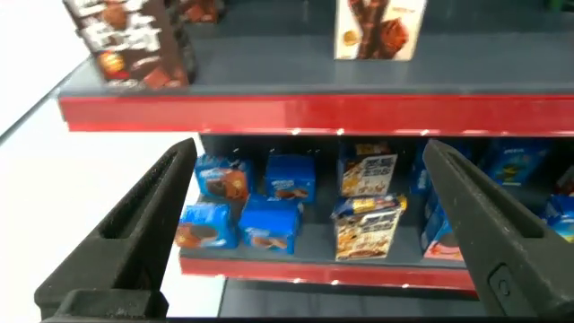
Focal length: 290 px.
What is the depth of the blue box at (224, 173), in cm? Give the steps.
Actual size ≈ 9.3 cm
Edge pixels: (221, 196), (227, 159)
Size in pixels = √((227 − 221)² + (196 − 159)²) = 37 px
Depth = focal length × actual size / size in pixels = 290 × 9.3 / 37 = 72.9 cm
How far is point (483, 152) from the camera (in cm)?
67.6
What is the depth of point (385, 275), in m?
0.589
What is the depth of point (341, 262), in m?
0.591
